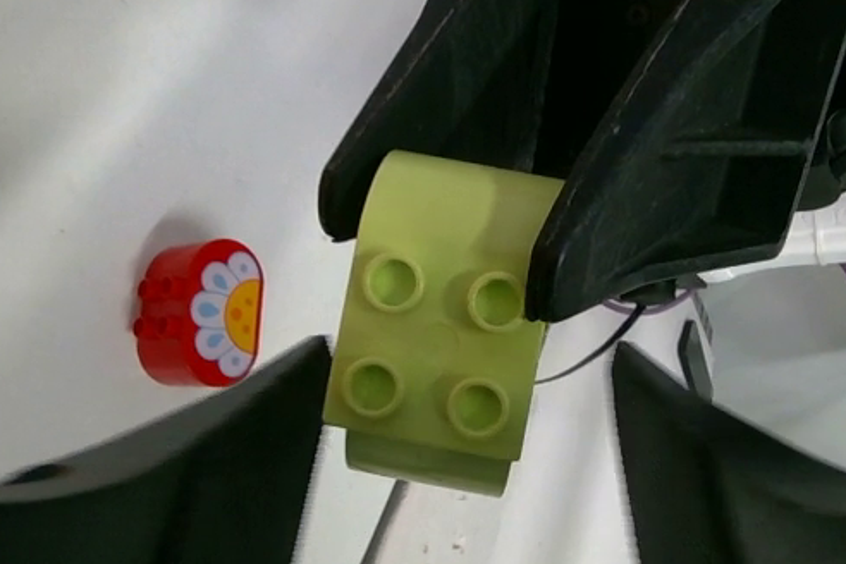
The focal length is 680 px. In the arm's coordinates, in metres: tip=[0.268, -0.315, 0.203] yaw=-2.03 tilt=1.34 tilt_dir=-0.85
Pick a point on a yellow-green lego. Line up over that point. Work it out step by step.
Yellow-green lego: at (437, 318)
Where the gripper would land: (43, 379)
Offset right in the picture ≈ -0.041 m (measured in the arm's xy plane; from this camera angle, the point appears right of the landing spot)
Offset up in the picture ≈ -0.001 m
Picture right, in the arm's axes = (cos(yaw), sin(yaw)) = (cos(-2.03), sin(-2.03)) = (-0.443, -0.896)
Picture up, in the arm's axes = (-sin(yaw), cos(yaw)) = (0.896, -0.443)
Move = offset right * picture right + offset up * picture up = -0.041 * (-0.443, -0.896) + (-0.001) * (0.896, -0.443) = (0.017, 0.037) m
Target = tip + move = (0.268, -0.315) + (0.017, 0.037) = (0.285, -0.278) m
Distance to move = sqrt(0.017^2 + 0.037^2) = 0.041 m
Lined up before moving (within 0.02 m)? 0.041 >= 0.02, so no
